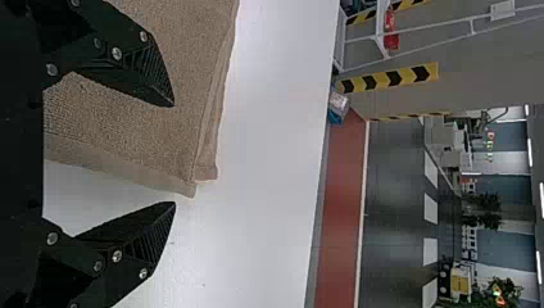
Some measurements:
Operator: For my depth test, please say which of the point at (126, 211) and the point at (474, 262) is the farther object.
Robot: the point at (474, 262)
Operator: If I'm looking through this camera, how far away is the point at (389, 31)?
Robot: 6.7 feet
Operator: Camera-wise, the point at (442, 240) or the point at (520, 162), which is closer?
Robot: the point at (442, 240)
